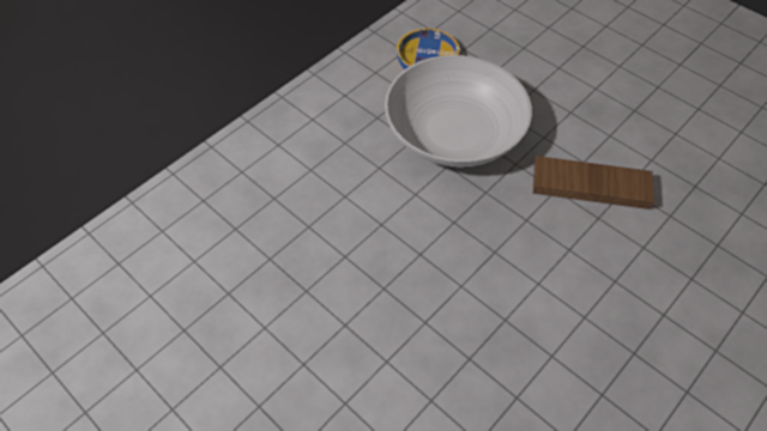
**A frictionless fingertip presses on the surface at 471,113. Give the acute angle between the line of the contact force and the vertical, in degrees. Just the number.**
2

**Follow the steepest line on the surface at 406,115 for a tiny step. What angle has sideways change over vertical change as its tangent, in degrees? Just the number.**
54

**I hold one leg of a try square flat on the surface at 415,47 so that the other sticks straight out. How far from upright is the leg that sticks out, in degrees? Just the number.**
1

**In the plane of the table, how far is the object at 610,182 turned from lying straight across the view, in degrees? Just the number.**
10

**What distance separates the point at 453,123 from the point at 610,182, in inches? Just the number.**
7.5

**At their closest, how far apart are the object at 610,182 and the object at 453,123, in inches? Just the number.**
1.1

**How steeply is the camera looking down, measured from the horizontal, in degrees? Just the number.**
55

